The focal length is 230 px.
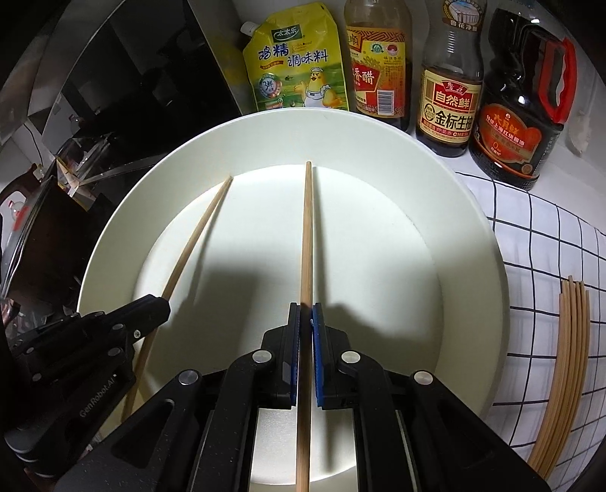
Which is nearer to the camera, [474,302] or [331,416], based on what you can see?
[474,302]

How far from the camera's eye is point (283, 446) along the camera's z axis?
10.8 centimetres

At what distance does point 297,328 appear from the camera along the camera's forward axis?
0.096 metres

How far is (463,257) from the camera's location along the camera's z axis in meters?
0.104

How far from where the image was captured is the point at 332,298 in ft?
0.479

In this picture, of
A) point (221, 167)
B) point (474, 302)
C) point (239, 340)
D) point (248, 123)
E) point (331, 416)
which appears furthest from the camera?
point (221, 167)

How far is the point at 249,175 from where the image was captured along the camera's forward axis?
21.3cm

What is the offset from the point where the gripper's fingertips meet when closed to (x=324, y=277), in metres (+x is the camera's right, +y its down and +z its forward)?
(0.012, -0.024, 0.024)

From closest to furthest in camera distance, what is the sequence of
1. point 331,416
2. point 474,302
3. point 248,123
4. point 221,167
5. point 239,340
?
point 474,302, point 331,416, point 239,340, point 248,123, point 221,167

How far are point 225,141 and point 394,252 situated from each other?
17.3 centimetres

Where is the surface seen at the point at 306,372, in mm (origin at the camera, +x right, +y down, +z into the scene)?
(1, 58, 108)

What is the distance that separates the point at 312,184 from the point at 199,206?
115 mm

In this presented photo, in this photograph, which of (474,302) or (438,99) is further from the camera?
(438,99)

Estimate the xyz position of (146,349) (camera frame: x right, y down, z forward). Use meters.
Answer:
(-0.104, 0.060, 0.119)

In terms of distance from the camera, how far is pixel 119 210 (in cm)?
16.3

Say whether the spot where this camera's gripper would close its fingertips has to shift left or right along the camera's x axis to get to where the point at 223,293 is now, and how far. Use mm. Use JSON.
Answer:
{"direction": "left", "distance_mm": 61}

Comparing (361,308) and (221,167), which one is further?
(221,167)

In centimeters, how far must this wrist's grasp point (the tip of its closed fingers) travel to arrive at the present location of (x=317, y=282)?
3.2

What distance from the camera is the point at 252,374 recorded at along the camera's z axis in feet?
0.214

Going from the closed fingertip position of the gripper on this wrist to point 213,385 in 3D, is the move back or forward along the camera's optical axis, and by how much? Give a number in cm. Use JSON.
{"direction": "back", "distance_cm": 6.3}

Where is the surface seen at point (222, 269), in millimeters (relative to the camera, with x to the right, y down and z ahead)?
(-64, 9, 174)

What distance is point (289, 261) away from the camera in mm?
164

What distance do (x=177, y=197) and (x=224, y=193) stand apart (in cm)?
5.1

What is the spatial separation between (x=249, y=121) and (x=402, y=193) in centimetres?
14.0

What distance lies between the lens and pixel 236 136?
18.4 cm

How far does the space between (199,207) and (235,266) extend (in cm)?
8.8

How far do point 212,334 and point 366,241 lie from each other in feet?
0.420
